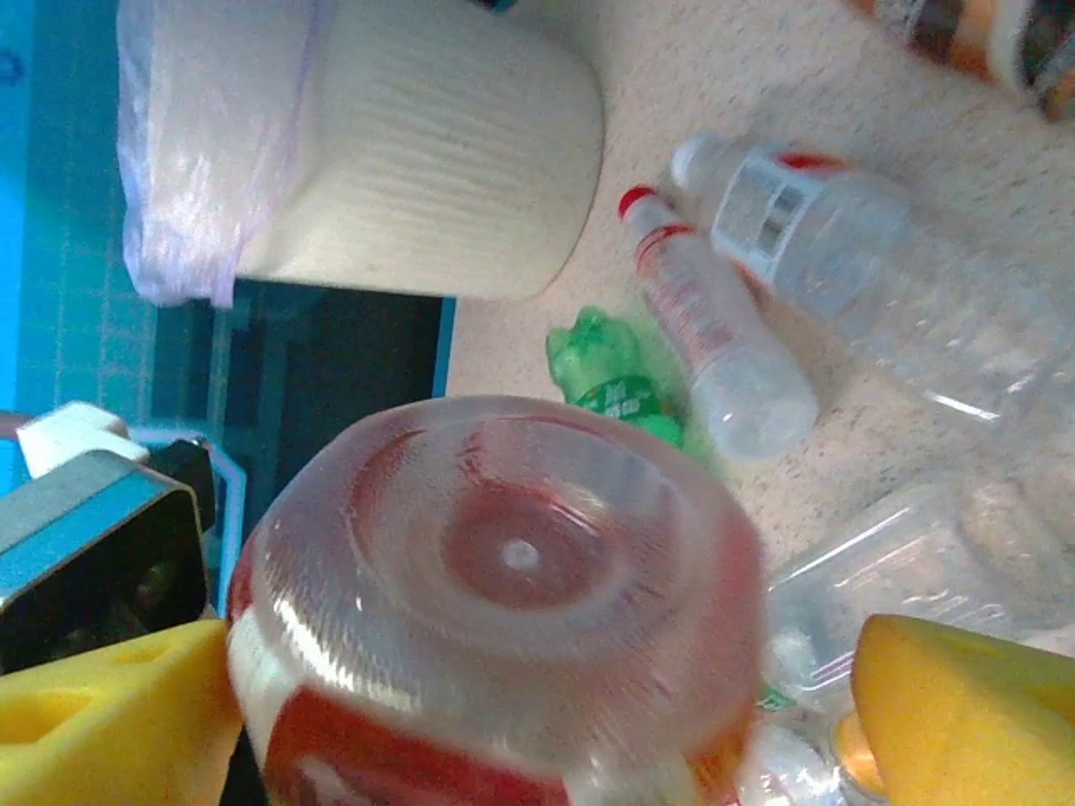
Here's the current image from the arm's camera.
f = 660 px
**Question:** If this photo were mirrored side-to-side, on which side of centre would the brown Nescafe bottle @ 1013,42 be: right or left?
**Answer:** left

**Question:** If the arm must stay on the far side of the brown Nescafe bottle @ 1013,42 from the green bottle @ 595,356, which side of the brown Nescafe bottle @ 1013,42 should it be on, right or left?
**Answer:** right

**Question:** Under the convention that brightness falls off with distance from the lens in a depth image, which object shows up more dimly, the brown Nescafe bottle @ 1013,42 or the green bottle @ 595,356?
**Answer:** the green bottle

